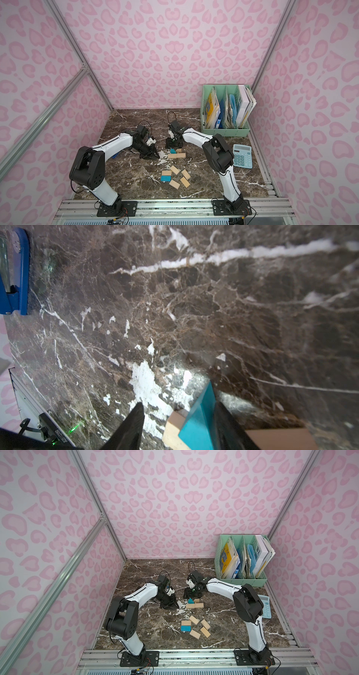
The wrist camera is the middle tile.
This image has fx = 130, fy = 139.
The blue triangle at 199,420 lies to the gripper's right.
